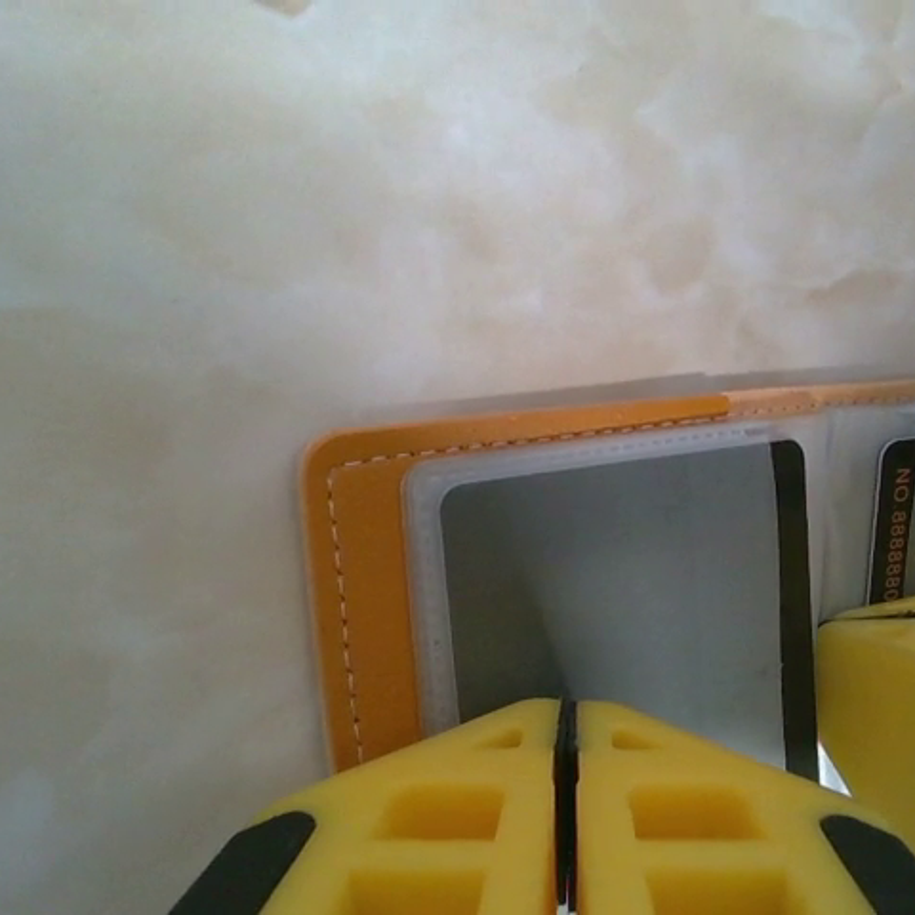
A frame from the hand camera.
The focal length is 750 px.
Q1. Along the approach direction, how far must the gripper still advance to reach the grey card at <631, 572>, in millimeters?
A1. Roughly 14 mm.

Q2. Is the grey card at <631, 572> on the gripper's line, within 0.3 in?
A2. No.

